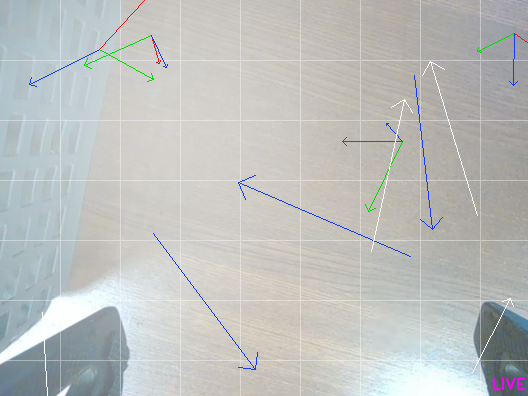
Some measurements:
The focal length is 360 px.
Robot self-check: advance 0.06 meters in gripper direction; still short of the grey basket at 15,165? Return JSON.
{"estimate": true}
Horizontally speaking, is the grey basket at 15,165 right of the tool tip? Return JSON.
{"estimate": false}
